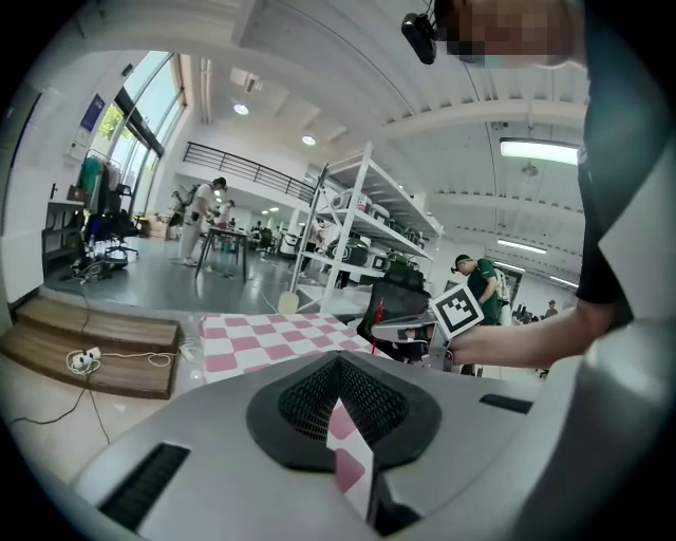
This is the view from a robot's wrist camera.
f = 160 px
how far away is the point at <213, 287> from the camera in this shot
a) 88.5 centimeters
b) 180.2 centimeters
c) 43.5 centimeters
b
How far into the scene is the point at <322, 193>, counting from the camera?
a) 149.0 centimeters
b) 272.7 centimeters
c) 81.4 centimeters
a
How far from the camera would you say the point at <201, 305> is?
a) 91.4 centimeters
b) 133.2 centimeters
b
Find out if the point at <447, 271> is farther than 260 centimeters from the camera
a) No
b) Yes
b
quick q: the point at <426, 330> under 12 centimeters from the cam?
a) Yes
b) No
b
